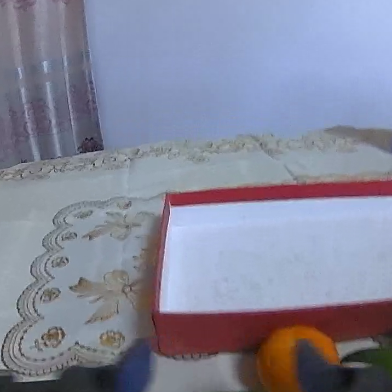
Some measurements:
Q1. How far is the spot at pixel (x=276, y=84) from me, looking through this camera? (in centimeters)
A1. 119.6

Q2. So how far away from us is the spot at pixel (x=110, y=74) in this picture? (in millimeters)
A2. 1329

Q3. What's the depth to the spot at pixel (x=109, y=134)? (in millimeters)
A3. 1415

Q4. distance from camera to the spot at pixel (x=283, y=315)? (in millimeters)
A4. 222

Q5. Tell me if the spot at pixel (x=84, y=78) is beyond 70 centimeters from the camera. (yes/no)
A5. yes

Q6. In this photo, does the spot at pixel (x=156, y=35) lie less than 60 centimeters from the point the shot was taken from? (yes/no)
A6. no

